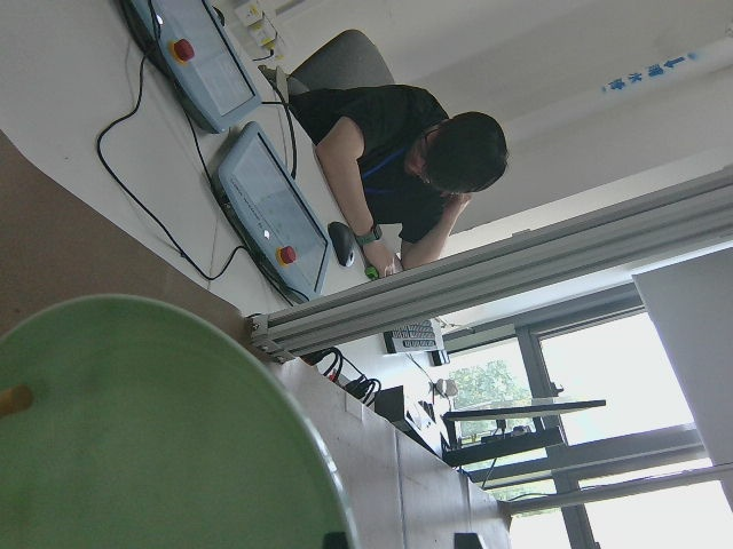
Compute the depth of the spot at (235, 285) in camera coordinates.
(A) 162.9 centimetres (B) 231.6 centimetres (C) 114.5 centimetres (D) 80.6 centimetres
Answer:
D
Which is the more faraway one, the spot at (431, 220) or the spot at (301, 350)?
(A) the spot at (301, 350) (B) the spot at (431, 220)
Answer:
B
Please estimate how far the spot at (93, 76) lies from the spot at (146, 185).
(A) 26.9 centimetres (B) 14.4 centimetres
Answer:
B
